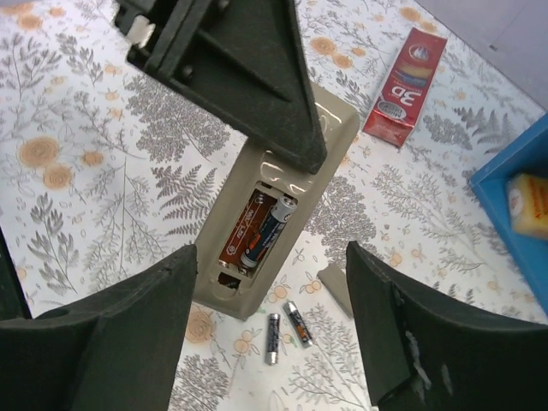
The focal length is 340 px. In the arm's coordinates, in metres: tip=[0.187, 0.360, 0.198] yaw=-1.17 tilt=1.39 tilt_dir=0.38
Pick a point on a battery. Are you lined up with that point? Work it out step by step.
Battery: pixel (289, 308)
Going straight down, the gripper lands at: (262, 278)
Gap right in the image: about 0.039 m
Gap up in the image: about 0.017 m, after correcting for the viewing angle (in raw pixels, the point is below the landing spot)
Image right, in the arm's axes = (cos(yaw), sin(yaw)) = (cos(-1.17), sin(-1.17)) = (0.390, -0.921)
Image up, in the arm's axes = (-sin(yaw), cos(yaw)) = (0.921, 0.390)
Move = gap right * image right + gap up * image up = 0.039 * (0.390, -0.921) + 0.017 * (0.921, 0.390) = (0.031, -0.029) m
Target = tip + move = (0.187, 0.360) + (0.031, -0.029) = (0.218, 0.331) m
Distance to move = sqrt(0.031^2 + (-0.029)^2) = 0.042 m
Lined up (within 0.02 m)? 0.042 >= 0.02, so no
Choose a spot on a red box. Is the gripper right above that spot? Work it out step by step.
Red box: pixel (395, 115)
Going straight down, the gripper lands at: (262, 278)
Gap right in the image: about 0.166 m
Gap up in the image: about 0.245 m
Image right, in the arm's axes = (cos(yaw), sin(yaw)) = (cos(-1.17), sin(-1.17)) = (0.390, -0.921)
Image up, in the arm's axes = (-sin(yaw), cos(yaw)) = (0.921, 0.390)
Move = gap right * image right + gap up * image up = 0.166 * (0.390, -0.921) + 0.245 * (0.921, 0.390) = (0.290, -0.057) m
Target = tip + move = (0.187, 0.360) + (0.290, -0.057) = (0.477, 0.303) m
Distance to move = sqrt(0.290^2 + (-0.057)^2) = 0.296 m
Lined up (within 0.02 m)? 0.296 >= 0.02, so no
